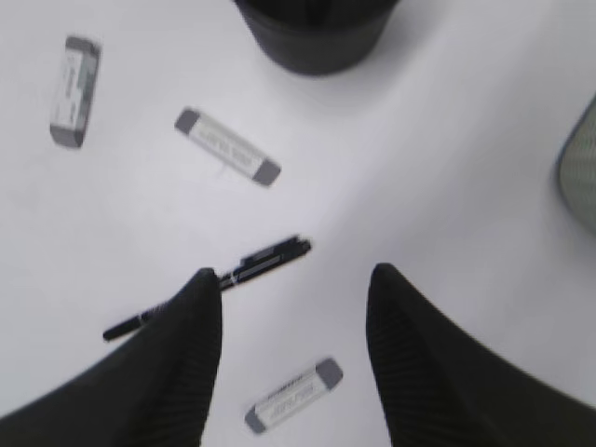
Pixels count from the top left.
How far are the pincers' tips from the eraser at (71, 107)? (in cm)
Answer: 20.4
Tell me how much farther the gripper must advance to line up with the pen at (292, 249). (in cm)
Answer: 13.2
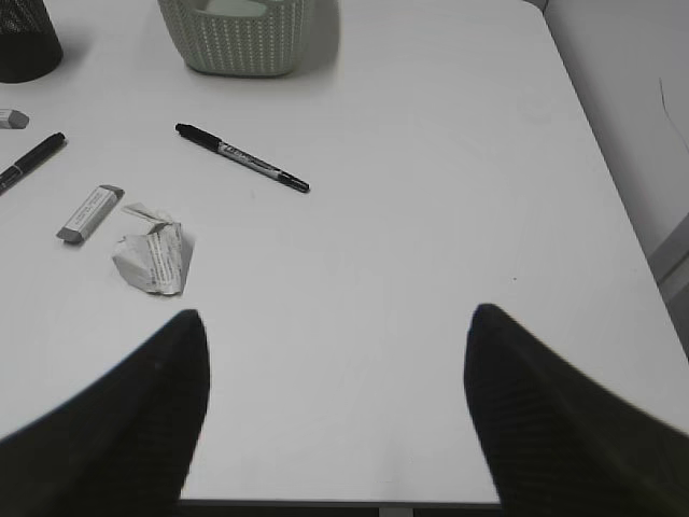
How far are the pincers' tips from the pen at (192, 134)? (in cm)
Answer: 39.8
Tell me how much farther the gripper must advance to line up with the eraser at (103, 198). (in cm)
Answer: 30.1
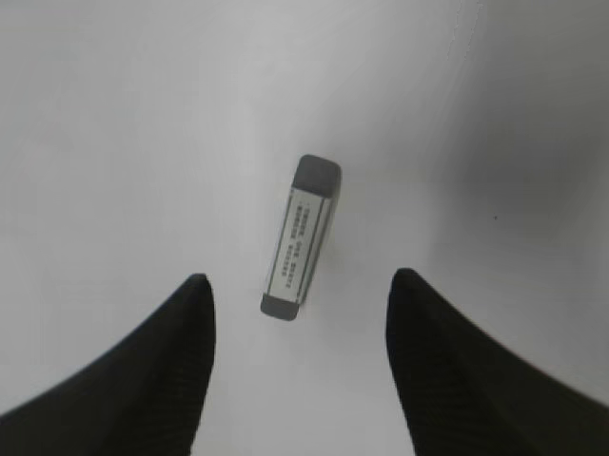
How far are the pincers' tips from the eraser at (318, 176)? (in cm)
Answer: 6.2
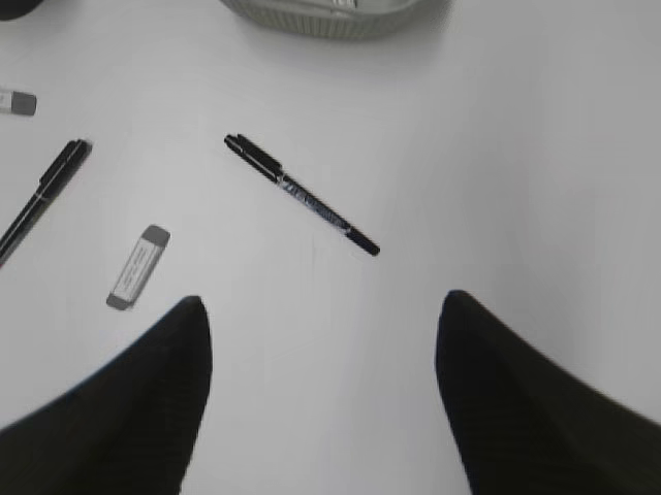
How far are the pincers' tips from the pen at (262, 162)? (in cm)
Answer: 25.6
